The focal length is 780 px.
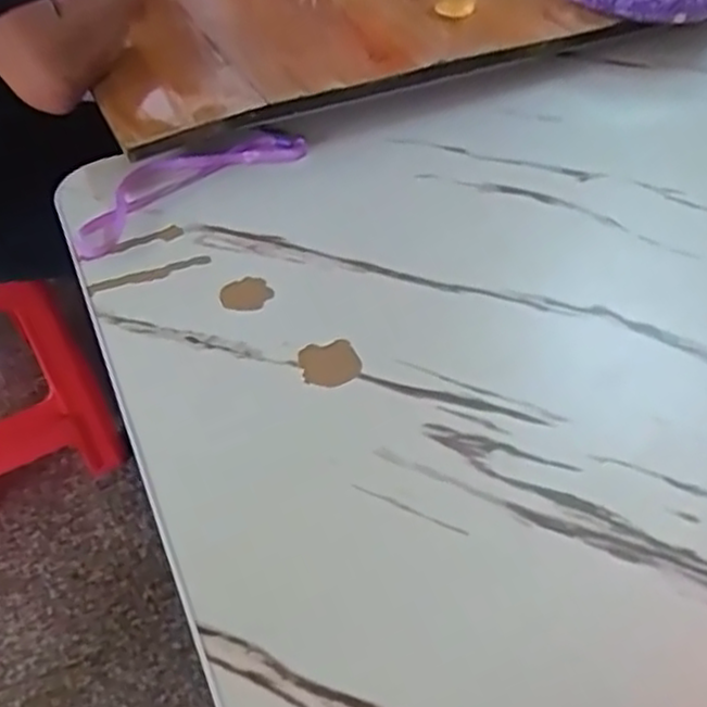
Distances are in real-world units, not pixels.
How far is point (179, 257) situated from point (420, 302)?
0.210 metres

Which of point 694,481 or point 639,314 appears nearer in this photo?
point 694,481

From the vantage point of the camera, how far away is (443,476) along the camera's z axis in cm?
48.8

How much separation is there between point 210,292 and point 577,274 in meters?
0.311

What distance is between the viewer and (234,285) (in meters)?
0.618

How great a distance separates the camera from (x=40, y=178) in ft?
2.961

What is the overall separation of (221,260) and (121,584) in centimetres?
78.6

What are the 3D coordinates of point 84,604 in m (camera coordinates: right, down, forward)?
(-0.428, 0.399, 1.207)

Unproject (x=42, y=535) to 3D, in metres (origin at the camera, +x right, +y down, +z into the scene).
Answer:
(-0.535, 0.314, 1.302)

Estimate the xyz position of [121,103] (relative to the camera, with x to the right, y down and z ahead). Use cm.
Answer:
(-26.4, -28.3, 86.3)

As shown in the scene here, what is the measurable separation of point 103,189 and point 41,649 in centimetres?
77.9

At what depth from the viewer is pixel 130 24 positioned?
866 mm

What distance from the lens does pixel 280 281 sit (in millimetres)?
625

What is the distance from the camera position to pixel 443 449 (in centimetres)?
50.5

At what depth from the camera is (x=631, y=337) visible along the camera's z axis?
583 mm

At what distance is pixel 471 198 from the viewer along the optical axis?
0.735 metres

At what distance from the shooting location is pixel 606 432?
51.3 centimetres

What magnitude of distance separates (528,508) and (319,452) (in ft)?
0.430

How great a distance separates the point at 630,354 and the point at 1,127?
0.710 metres

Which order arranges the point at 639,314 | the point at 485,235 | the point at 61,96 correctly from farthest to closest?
1. the point at 61,96
2. the point at 485,235
3. the point at 639,314

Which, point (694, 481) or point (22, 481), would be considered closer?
point (694, 481)

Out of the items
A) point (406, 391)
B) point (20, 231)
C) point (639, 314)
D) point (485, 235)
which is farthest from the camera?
point (20, 231)

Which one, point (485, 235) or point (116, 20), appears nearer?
point (485, 235)
